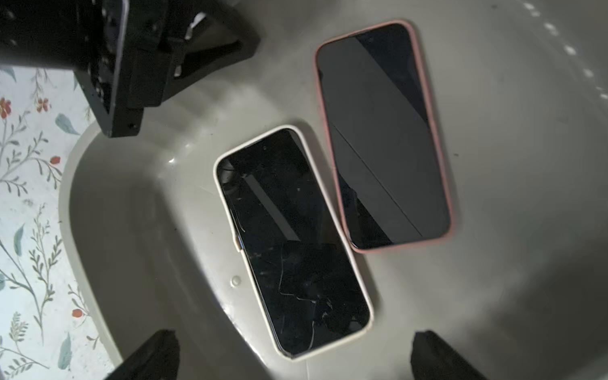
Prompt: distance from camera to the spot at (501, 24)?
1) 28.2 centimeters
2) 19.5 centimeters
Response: 2

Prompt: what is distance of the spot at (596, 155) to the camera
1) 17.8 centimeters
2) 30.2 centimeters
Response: 1

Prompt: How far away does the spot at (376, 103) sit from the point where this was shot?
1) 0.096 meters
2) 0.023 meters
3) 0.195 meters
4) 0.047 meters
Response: 3

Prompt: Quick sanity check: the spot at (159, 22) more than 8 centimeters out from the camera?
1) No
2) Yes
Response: 2

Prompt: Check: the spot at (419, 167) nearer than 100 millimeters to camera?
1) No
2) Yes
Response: 1

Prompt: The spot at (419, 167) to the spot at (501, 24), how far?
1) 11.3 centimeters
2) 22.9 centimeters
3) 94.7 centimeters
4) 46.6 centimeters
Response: 1

